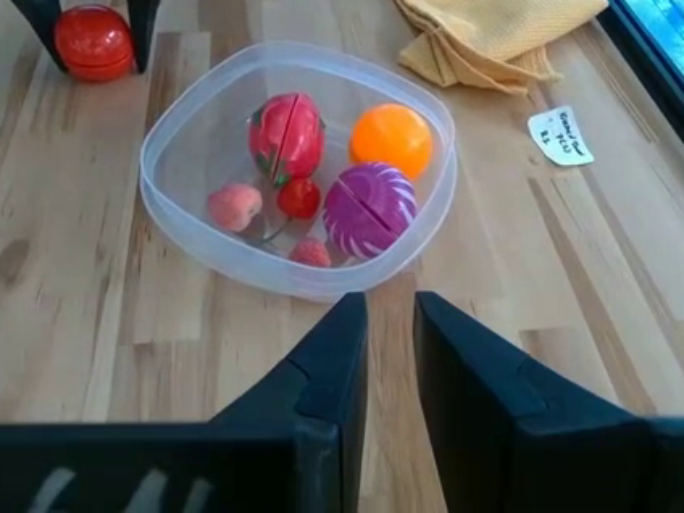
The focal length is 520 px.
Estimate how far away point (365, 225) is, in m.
0.292
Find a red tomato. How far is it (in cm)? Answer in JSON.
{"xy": [92, 42], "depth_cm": 37.3}
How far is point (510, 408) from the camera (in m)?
0.060
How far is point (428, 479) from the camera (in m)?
0.252
